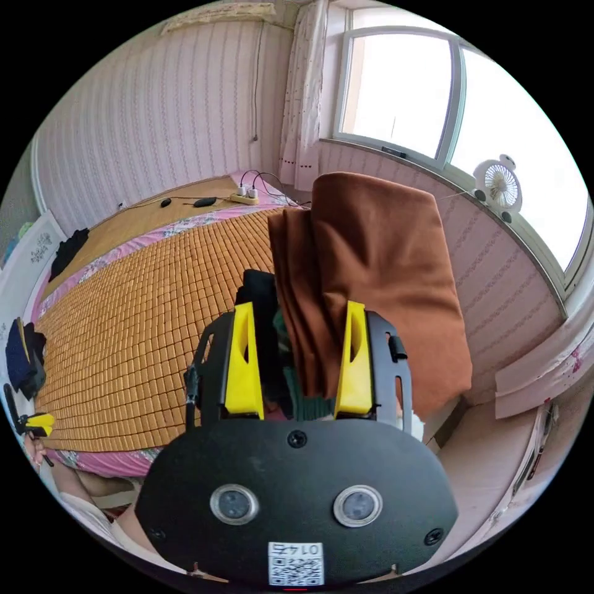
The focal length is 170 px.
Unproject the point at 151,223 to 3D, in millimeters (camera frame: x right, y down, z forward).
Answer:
(-942, -517, 818)

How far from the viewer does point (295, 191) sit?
66.42 inches

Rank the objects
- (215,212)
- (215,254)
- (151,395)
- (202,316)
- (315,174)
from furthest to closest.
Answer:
(315,174) > (215,212) > (215,254) > (202,316) > (151,395)

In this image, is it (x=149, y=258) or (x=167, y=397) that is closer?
(x=167, y=397)

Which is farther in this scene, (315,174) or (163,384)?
(315,174)

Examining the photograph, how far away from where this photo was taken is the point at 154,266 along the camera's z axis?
57.4cm

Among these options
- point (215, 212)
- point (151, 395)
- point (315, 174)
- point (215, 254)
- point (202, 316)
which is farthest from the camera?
point (315, 174)

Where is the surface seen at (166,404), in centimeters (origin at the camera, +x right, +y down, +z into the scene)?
(-30.9, 24.1, 30.2)

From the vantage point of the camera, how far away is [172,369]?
1.168ft

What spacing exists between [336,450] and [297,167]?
6.449 feet

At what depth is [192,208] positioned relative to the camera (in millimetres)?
917

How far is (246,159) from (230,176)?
31.0 centimetres

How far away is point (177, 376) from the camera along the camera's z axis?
348 millimetres

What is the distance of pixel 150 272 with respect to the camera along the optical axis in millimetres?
551

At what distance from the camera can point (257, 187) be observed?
3.724 ft

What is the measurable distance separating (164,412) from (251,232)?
2.399ft

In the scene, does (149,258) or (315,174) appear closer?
(149,258)

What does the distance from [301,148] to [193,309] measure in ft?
5.558

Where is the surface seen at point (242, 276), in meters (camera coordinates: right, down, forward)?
(-0.182, -0.089, 0.560)

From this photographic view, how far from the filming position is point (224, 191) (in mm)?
1100

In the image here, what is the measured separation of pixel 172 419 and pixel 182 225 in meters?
0.916

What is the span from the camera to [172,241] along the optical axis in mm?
684

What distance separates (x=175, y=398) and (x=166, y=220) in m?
1.028
